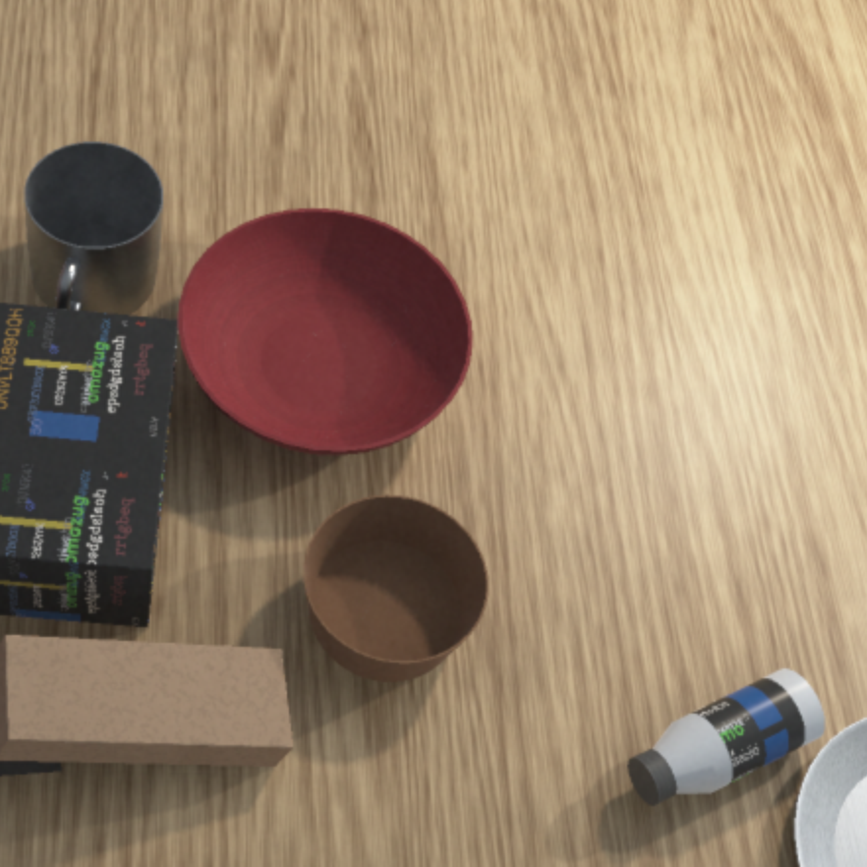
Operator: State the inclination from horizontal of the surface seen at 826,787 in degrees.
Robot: 26°
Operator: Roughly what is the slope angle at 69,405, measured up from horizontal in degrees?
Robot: 0°
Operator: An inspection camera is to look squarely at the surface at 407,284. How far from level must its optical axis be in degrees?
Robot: 42°
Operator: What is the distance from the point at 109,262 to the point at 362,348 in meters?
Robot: 0.187 m
